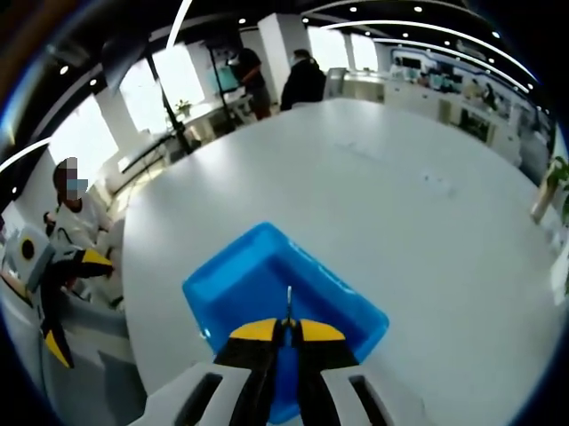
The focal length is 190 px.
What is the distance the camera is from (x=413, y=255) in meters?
0.205

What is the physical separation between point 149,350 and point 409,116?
1.057 metres

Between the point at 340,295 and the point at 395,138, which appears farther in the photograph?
the point at 395,138

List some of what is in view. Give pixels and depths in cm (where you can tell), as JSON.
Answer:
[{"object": "tweezers", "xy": [289, 303]}, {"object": "blue container", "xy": [232, 284], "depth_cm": 21.9}]

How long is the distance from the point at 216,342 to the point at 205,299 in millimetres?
78

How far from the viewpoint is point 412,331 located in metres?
0.146

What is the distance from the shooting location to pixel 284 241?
19.3cm

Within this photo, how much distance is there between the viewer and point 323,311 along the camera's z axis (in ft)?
0.600

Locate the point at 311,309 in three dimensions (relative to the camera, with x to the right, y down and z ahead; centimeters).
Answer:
(2.7, 8.6, 18.7)

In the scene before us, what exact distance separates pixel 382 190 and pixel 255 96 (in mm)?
2370

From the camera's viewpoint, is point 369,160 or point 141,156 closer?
point 369,160

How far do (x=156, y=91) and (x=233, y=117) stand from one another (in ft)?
5.549

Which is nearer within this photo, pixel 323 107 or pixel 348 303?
pixel 348 303

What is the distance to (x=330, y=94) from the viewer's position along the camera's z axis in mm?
1259

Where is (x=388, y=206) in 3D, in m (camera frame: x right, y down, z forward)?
(0.164, -0.036, 0.269)

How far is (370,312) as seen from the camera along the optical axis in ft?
0.428

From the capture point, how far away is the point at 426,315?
152mm

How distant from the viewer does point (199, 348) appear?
175mm
